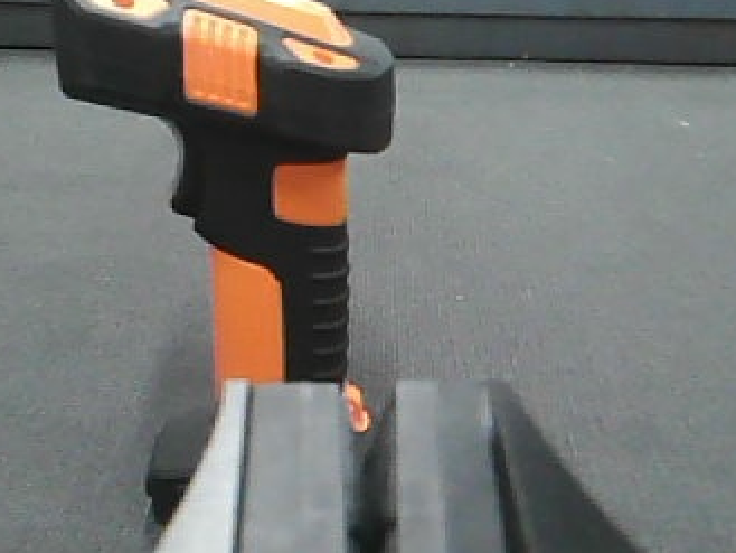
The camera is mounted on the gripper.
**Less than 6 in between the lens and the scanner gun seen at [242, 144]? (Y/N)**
N

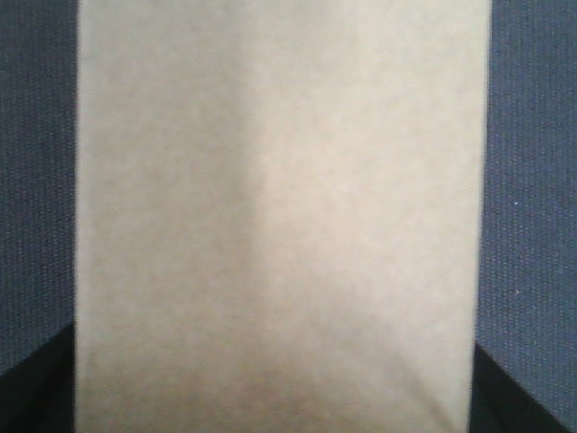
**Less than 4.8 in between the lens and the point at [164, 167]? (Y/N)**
Y

